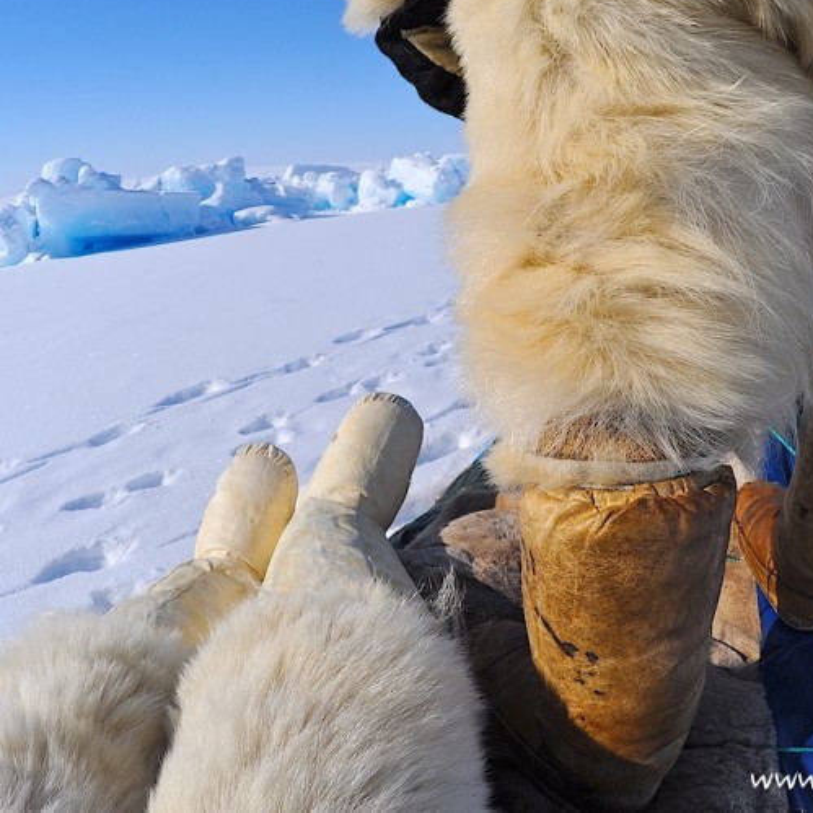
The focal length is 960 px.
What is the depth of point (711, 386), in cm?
70.6
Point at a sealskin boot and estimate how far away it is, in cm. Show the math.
Pixel: (621, 624)
Edge pixels: (602, 807), (637, 484)
Size in the image = sqrt((637 - 602)^2 + (807 - 484)^2) = 325 px
Physical size: about 25.5 cm
Distance = focal length * physical size / size in the image = 960 * 25.5 / 325 = 75.3 cm
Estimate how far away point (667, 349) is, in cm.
69.5
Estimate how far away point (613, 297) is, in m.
0.699
